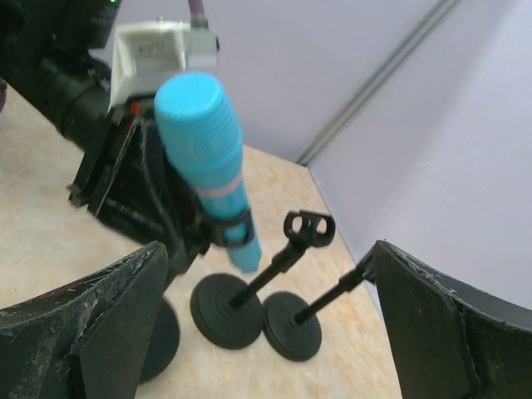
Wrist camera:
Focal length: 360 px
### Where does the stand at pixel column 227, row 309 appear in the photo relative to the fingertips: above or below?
The stand at pixel column 227, row 309 appears below the fingertips in the photo.

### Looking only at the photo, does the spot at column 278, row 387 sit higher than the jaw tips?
No.

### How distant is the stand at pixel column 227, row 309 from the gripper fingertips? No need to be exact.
36 cm from the fingertips.

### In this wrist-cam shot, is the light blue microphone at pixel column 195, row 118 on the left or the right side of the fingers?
Hmm, left.

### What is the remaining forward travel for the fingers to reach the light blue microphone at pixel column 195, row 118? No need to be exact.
Looks like 6 cm.

